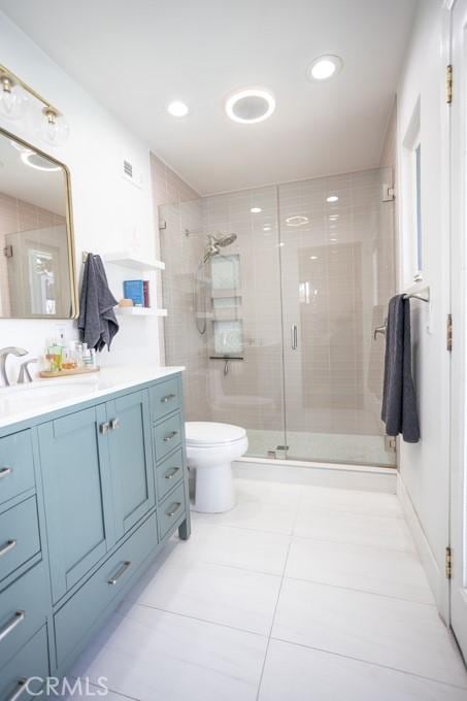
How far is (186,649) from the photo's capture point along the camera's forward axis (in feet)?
3.71

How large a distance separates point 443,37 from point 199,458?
2073 mm

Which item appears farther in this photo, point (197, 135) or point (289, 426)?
point (289, 426)

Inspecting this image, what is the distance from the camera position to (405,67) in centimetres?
168

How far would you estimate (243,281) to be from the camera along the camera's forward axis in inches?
120

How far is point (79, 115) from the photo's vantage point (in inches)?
70.8

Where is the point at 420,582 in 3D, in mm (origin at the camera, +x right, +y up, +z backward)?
(793, -988, -1387)

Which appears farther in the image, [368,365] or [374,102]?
[368,365]

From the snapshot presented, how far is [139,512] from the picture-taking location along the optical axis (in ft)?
4.26

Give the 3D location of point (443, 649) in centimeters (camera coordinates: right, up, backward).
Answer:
(71, -101, -109)

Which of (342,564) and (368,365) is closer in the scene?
(342,564)

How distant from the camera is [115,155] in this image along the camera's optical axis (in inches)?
81.3

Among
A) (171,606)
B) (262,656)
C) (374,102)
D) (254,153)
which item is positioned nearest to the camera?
(262,656)

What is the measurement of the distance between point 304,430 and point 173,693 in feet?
7.17

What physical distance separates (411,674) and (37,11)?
285cm

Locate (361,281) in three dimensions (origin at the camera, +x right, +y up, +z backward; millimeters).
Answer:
(1112, 596, -2838)

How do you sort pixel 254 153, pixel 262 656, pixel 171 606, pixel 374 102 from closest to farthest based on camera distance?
pixel 262 656 → pixel 171 606 → pixel 374 102 → pixel 254 153

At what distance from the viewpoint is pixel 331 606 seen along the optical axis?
1.28 meters

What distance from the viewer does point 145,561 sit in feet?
4.41

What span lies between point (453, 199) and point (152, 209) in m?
2.02

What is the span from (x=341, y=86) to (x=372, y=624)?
2.62m

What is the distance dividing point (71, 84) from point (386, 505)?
300 cm

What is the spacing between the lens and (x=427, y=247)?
1340 mm
